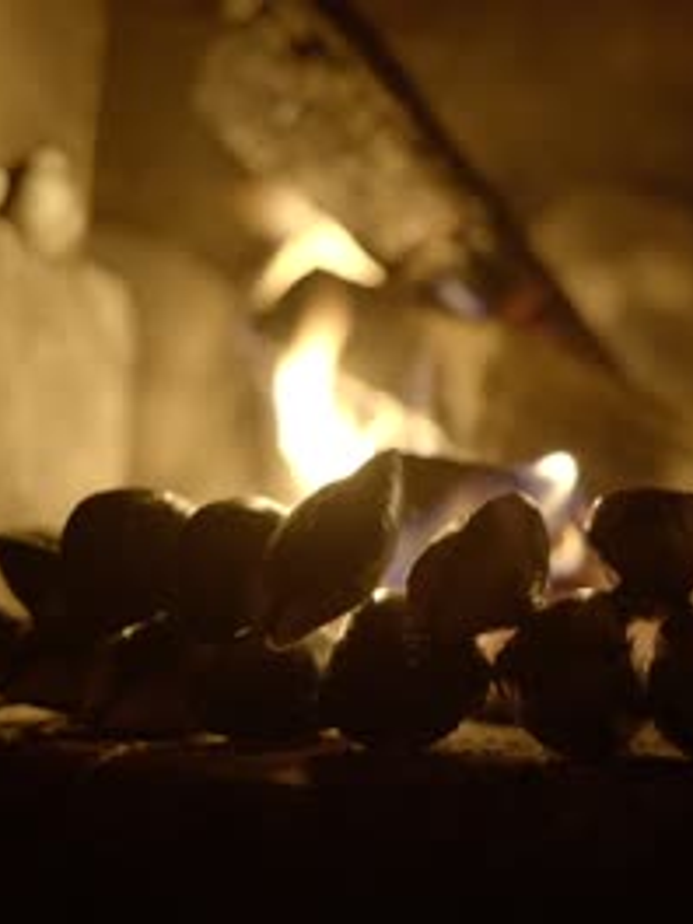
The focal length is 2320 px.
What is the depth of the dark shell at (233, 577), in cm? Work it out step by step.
Opposite edges: (245, 498), (202, 638)
Real size ≈ 3.2 cm
Apparent size = √((245 - 202)² + (638 - 498)²) = 146 px
Distance from the camera = focal length · real size / apparent size = 2320 · 3.2 / 146 = 50.8 cm
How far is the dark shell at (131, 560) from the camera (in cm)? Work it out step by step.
Opposite edges: (115, 488), (115, 632)
Real size ≈ 3.3 cm
Apparent size = 632 - 488 = 144 px
Distance from the camera = focal length · real size / apparent size = 2320 · 3.3 / 144 = 53.2 cm
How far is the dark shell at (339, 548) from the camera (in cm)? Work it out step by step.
Opposite edges: (400, 452), (265, 640)
Real size ≈ 5.0 cm
Apparent size = √((400 - 265)² + (640 - 452)²) = 231 px
Distance from the camera = focal length · real size / apparent size = 2320 · 5.0 / 231 = 50.2 cm
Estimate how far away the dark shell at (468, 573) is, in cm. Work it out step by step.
Opposite edges: (410, 570), (549, 570)
Real size ≈ 3.0 cm
Apparent size = 549 - 410 = 139 px
Distance from the camera = focal length · real size / apparent size = 2320 · 3.0 / 139 = 50.1 cm
